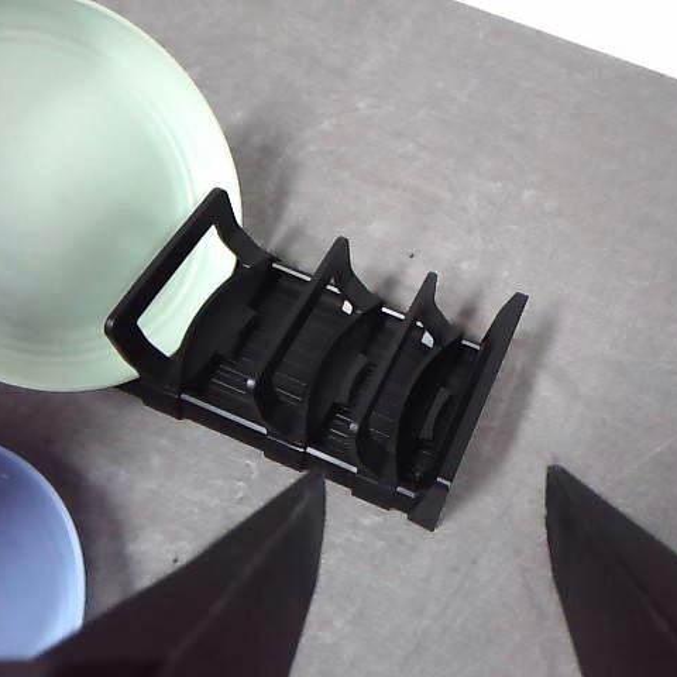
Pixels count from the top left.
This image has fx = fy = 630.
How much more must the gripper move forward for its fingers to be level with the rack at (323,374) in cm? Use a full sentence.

Ignoring sideways offset, the rack at (323,374) is ahead of the fingertips along the approach axis by 23.1 cm.

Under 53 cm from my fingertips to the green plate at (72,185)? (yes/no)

yes

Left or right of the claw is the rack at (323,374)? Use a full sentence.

Relative to the gripper, the rack at (323,374) is on the left.

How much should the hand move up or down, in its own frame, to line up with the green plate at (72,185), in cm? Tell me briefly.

Go 2.3 cm up.

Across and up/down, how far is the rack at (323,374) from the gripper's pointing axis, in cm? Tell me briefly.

Go 6.5 cm left and 8.2 cm down.

